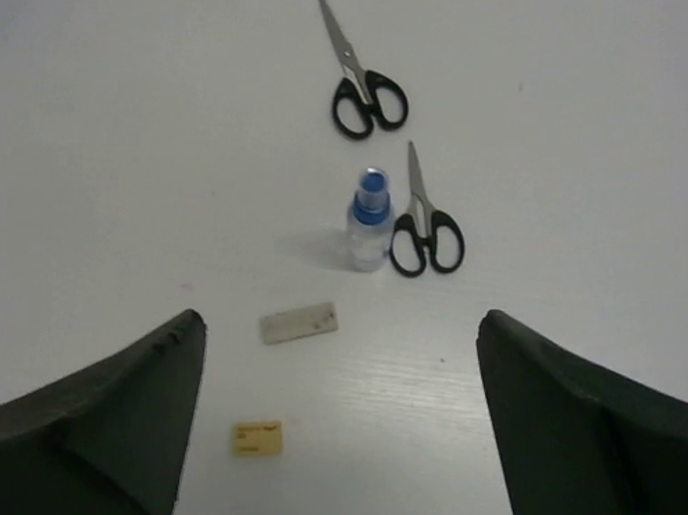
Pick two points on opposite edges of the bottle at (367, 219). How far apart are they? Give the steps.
True size ≈ 2.8 cm
Edges: (347, 218), (393, 221)
Size in the image = √((393 − 347)² + (221 − 218)²) = 46 px
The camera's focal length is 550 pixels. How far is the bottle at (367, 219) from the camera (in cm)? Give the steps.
Distance = focal length × true size / size in the image = 550 × 2.8 / 46 = 33.5 cm
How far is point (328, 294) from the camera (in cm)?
41.3
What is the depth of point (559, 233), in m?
0.427
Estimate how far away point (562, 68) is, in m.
0.477
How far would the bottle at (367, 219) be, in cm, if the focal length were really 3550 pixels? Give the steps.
Distance = focal length × true size / size in the image = 3550 × 2.8 / 46 = 216.1 cm
